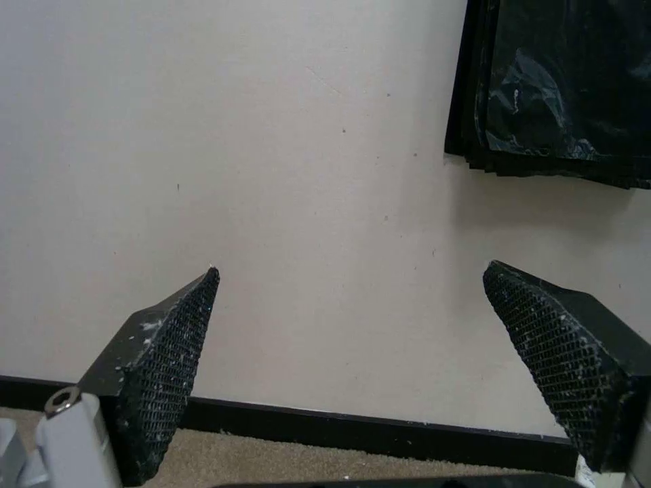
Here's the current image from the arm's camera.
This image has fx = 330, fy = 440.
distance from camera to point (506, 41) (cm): 37.5
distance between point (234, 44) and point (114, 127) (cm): 23.7
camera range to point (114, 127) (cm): 54.7
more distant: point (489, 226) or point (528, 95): point (489, 226)
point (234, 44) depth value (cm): 48.8
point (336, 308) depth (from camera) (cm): 59.3
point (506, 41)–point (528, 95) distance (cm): 5.4
